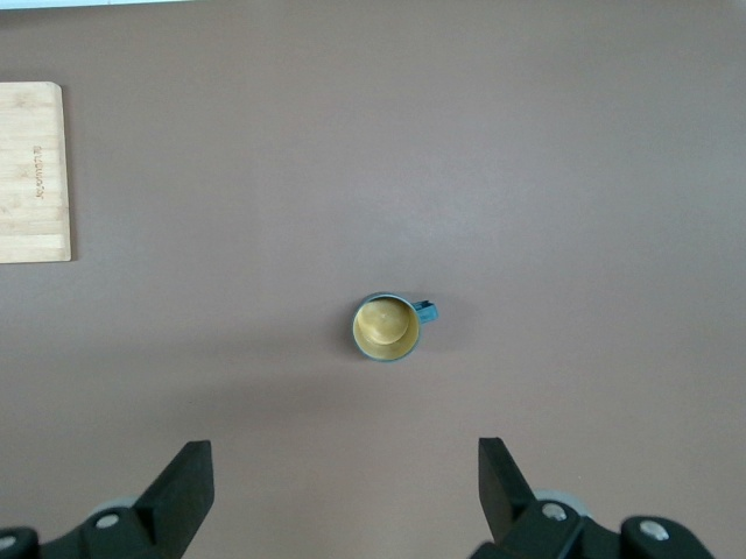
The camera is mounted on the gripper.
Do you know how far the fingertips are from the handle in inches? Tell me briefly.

My estimate: 17.4 in.

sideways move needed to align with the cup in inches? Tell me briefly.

About 1.2 in to the right, I think.

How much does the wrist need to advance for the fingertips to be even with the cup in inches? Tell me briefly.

Close to 17.6 in.

